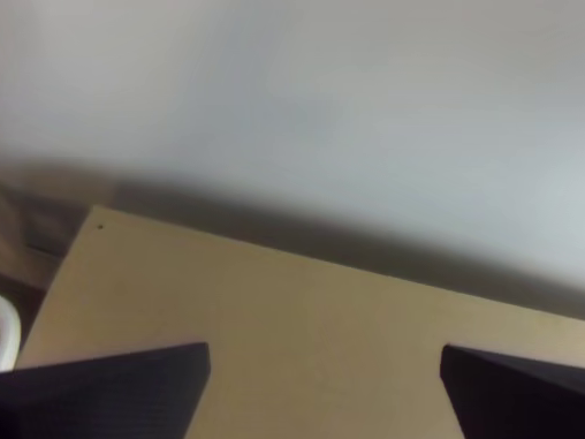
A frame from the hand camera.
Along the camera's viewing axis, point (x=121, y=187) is 582 mm out.
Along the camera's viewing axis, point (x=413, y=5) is 319 mm out.
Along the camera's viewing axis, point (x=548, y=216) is 461 mm out.
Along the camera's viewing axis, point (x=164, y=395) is 79 mm out.
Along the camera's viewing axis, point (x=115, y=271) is 391 mm out.
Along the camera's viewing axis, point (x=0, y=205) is 702 mm out.
